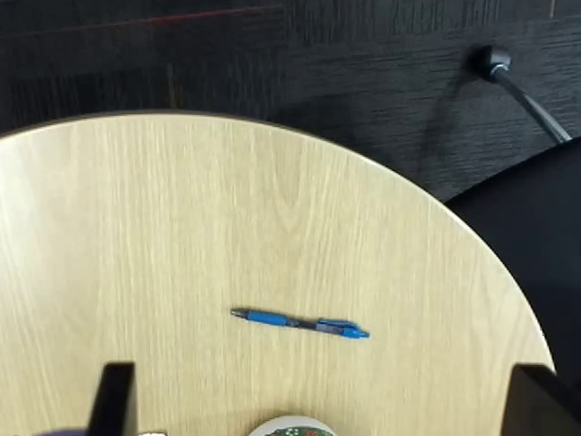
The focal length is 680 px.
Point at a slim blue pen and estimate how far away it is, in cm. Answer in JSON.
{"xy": [300, 325], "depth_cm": 66.5}
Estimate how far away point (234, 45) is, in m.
1.236
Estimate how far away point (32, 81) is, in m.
1.233
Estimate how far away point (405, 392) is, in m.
0.718
